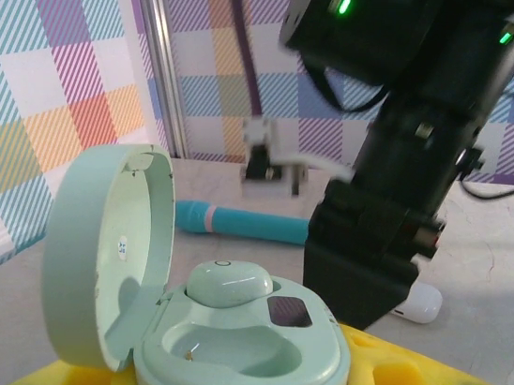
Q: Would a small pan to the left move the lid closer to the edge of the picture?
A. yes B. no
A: B
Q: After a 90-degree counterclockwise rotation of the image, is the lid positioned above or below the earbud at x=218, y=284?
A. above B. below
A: B
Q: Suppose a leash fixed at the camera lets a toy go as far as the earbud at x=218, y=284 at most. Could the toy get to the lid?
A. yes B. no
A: A
